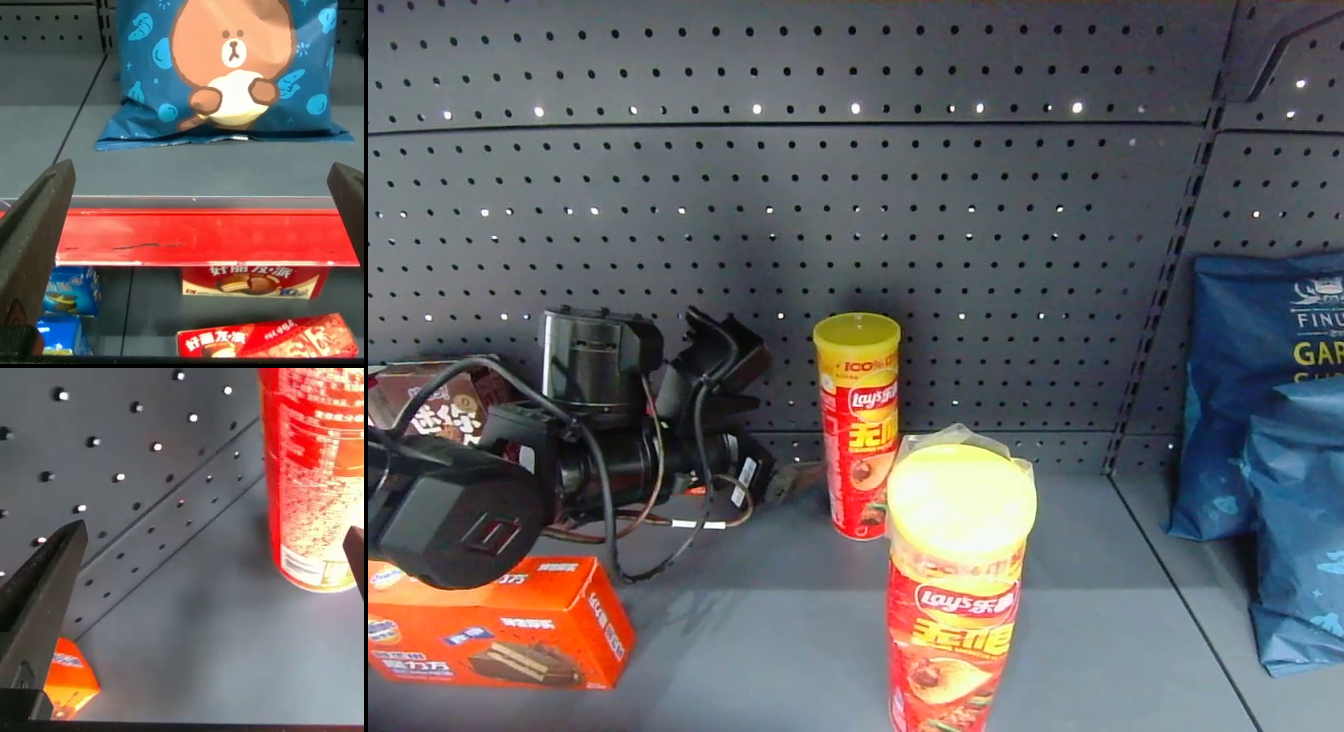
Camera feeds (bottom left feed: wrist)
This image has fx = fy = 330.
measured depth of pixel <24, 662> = 8.0 centimeters.
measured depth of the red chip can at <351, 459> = 11.2 centimeters.
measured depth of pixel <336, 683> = 18.3 centimeters.
